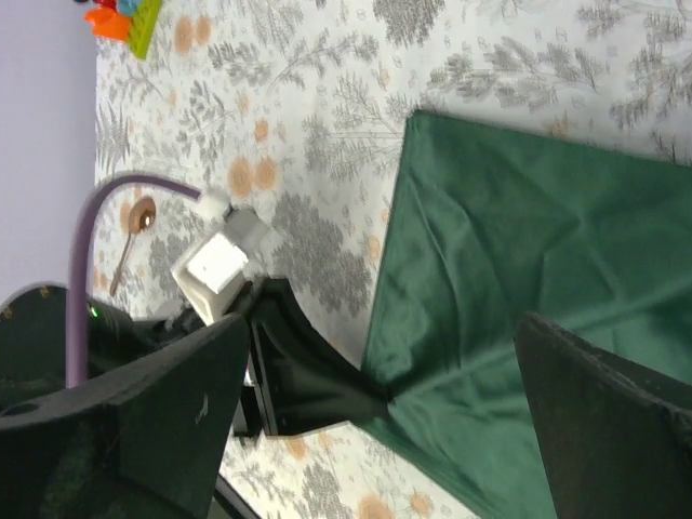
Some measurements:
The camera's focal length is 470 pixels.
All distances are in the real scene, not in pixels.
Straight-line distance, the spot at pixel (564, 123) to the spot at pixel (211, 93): 14.2 in.
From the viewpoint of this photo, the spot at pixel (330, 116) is 14.4 in away.
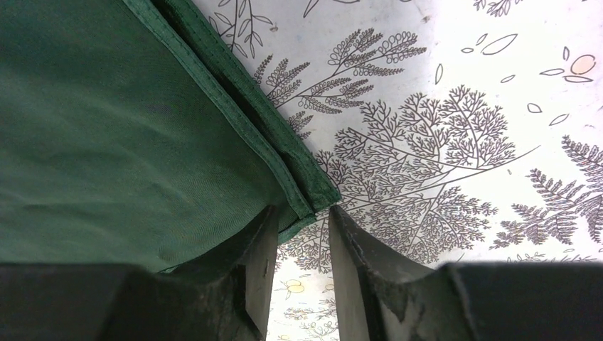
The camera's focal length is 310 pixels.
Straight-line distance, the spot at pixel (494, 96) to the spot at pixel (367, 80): 1.9 in.
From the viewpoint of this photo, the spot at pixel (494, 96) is 4.6 in away.
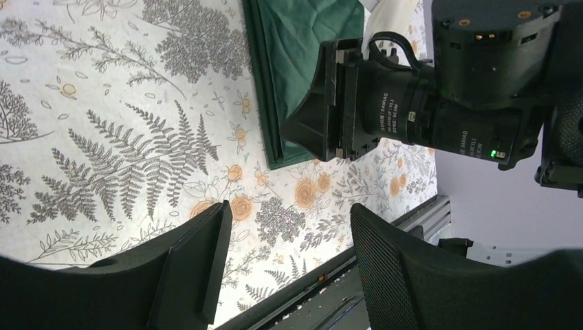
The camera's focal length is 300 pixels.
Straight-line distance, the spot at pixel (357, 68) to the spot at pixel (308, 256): 10.7 in.
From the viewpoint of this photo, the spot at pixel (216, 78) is 12.2 in away.
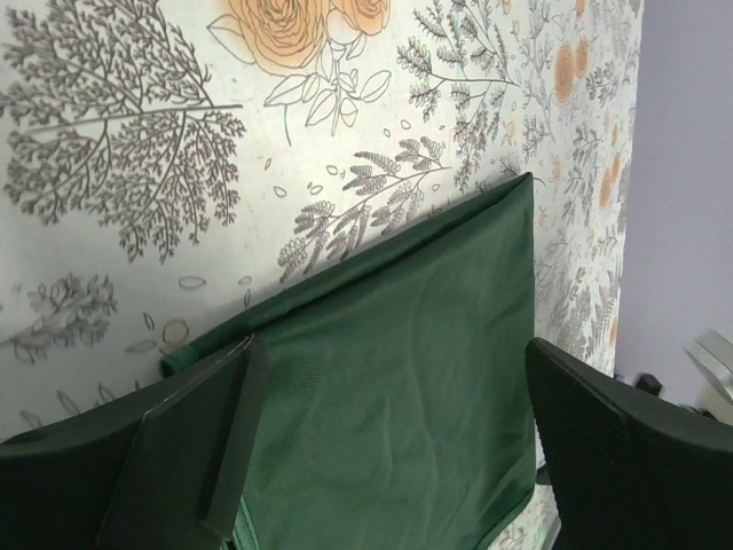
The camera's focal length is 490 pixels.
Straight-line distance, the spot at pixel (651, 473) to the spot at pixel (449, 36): 7.9 in.
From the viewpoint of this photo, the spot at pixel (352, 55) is 6.8 in away.
